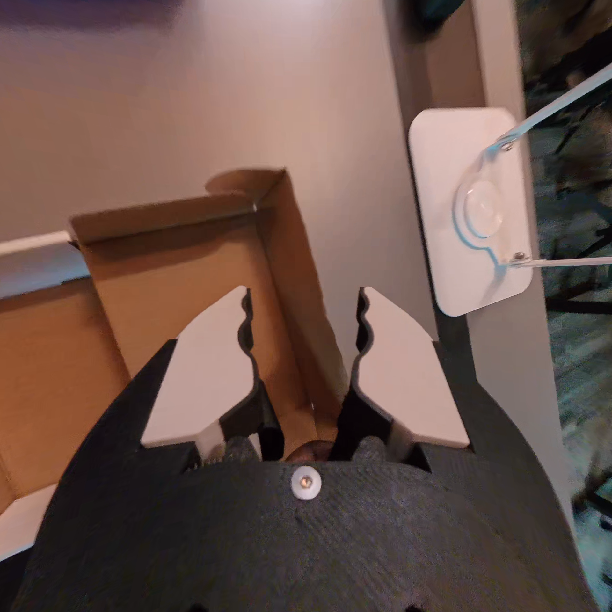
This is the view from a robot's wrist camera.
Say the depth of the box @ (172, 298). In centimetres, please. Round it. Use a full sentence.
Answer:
The distance from the camera to the box @ (172, 298) is 16 centimetres.
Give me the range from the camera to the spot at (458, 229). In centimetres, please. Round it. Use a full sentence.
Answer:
The camera sees the spot at (458, 229) at a depth of 30 centimetres.
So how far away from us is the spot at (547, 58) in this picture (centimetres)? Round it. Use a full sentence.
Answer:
The camera sees the spot at (547, 58) at a depth of 136 centimetres.
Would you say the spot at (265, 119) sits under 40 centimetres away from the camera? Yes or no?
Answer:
Yes.
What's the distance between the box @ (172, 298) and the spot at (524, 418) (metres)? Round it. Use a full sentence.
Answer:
The segment joining the box @ (172, 298) and the spot at (524, 418) has a length of 0.46 metres.
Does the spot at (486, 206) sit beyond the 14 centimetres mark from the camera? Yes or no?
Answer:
Yes.
